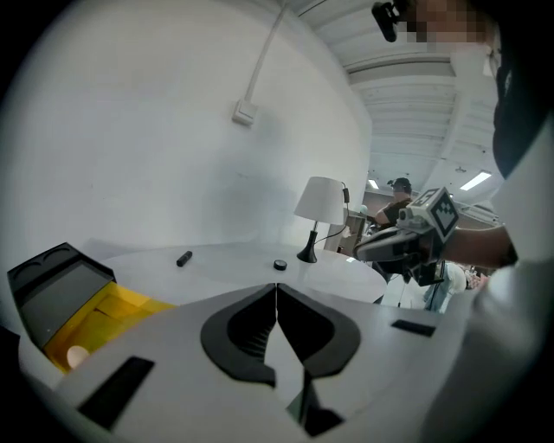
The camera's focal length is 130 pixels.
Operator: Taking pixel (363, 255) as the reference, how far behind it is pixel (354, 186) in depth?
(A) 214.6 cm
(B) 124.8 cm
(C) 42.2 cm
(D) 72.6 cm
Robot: B
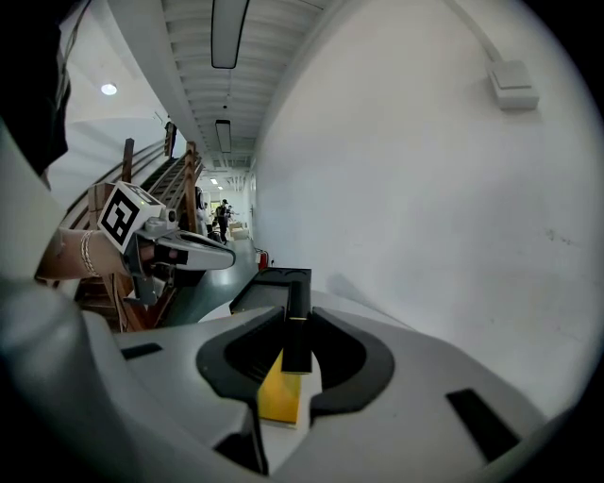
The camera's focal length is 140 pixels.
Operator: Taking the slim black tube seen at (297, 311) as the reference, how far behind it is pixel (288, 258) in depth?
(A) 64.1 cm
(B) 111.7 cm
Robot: B
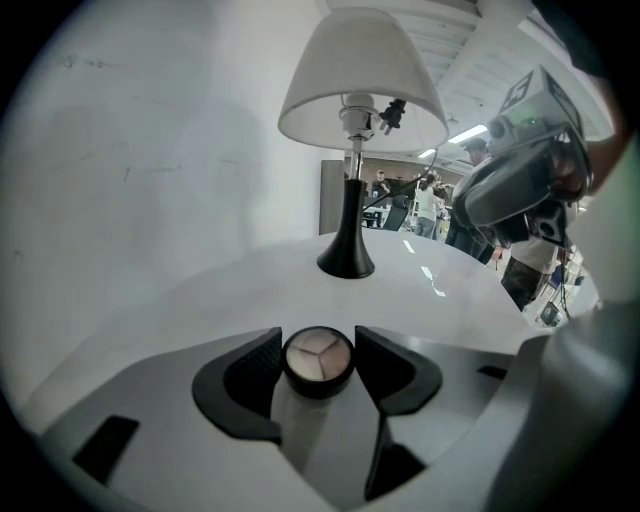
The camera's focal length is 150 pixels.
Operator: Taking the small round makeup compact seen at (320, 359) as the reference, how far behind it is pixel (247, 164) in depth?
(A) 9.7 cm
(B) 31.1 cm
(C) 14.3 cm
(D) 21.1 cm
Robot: D
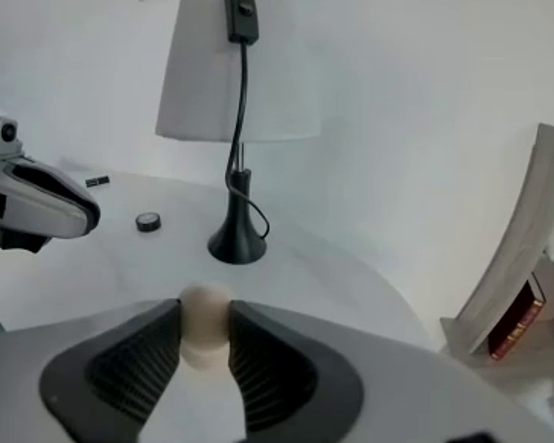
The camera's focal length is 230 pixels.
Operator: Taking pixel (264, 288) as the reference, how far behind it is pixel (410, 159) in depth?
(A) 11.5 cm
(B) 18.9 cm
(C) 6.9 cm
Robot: B
